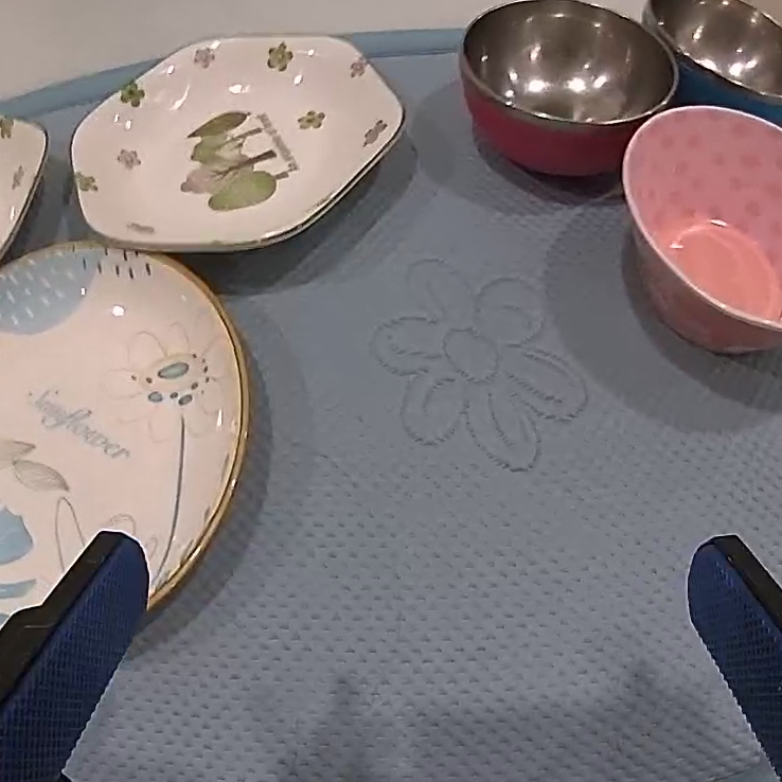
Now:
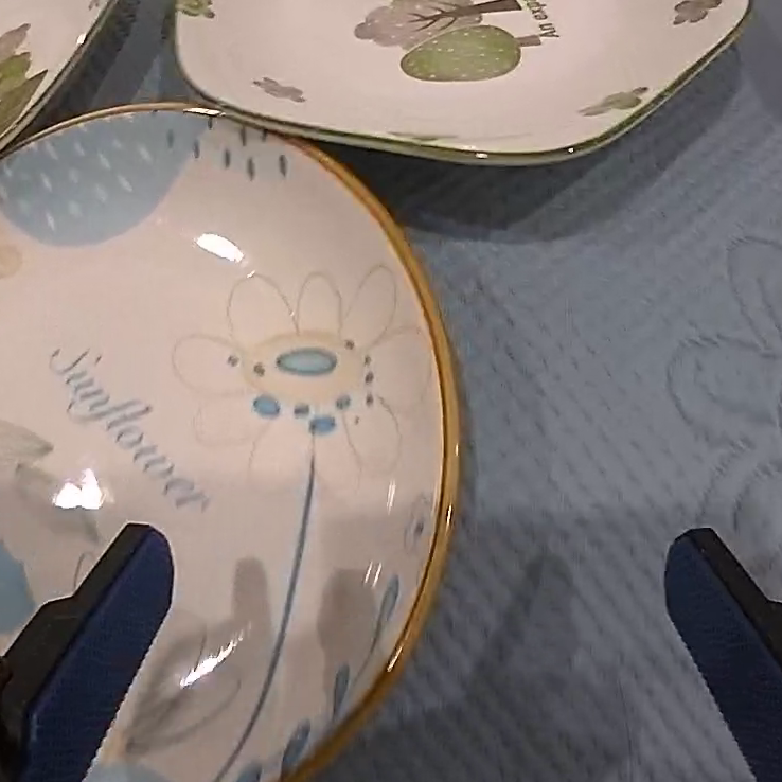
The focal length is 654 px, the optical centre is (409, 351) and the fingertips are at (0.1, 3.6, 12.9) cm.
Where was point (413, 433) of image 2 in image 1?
[228, 386]
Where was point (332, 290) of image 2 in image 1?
[182, 330]
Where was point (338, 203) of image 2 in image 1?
[180, 285]
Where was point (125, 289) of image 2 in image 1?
[68, 352]
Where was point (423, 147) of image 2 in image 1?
[222, 246]
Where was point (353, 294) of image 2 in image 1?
[193, 329]
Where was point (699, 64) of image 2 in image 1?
[367, 167]
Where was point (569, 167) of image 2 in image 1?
[308, 244]
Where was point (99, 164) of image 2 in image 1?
[42, 284]
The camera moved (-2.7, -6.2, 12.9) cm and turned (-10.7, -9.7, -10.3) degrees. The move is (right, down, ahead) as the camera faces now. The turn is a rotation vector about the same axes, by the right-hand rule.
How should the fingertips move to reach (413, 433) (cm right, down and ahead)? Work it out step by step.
In image 1: (228, 386)
Lens distortion: small
Corrected for the turn = (228, 386) rotated by (10.7, 9.7, 10.3) degrees = (349, 242)
Shift in y = 242 − 433 = -191 px
Pixels from centre = 242 − 351 = -109 px
Depth = (focal length × move down − pixels from centre × move ahead) ÷ shift = (654 × (-6.2) − (-109) × 12.9) ÷ (-191) = (-4054.8 − (-1406.1)) ÷ (-191) = -2648.7 ÷ (-191) = 13.9 cm
Right of the camera = (x − centre x) × depth ÷ focal length = (413 − 409) × 13.9 ÷ 654 = 0.1 cm
Down from the camera = (y − centre y) × depth ÷ focal length = (433 − 351) × 13.9 ÷ 654 = 1.7 cm
From the fingertips = (right, down, depth) − fingertips = (0.1, 1.7, 13.9) − (0.1, 3.6, 12.9) = (0.0, -1.9, 1.0) cm
Would closing now pinch that exact spot? maybe
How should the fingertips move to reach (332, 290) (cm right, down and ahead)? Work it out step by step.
In image 1: (182, 330)
Lens distortion: small
Corrected for the turn = (182, 330) rotated by (10.7, 9.7, 10.3) degrees = (313, 179)
Shift in y = 179 − 290 = -111 px
Pixels from centre = 179 − 351 = -172 px
Depth = (focal length × move down − pixels from centre × move ahead) ÷ shift = (654 × (-6.2) − (-172) × 12.9) ÷ (-111) = (-4054.8 − (-2218.8)) ÷ (-111) = -1836 ÷ (-111) = 16.5 cm
Right of the camera = (x − centre x) × depth ÷ focal length = (332 − 409) × 16.5 ÷ 654 = -1.9 cm
Down from the camera = (y − centre y) × depth ÷ focal length = (290 − 351) × 16.5 ÷ 654 = -1.5 cm
From the fingertips = (right, down, depth) − fingertips = (-1.9, -1.5, 16.5) − (0.1, 3.6, 12.9) = (-2.0, -5.1, 3.6) cm
Would closing now pinch that exact spot? no
